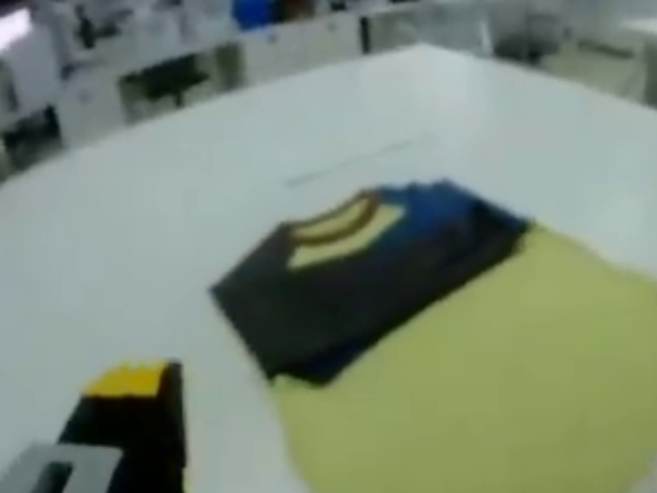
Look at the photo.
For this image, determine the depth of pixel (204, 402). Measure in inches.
13.0in
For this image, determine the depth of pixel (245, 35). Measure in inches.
84.0in
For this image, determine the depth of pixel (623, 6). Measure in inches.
128.7in
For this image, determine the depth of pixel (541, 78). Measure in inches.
33.9in
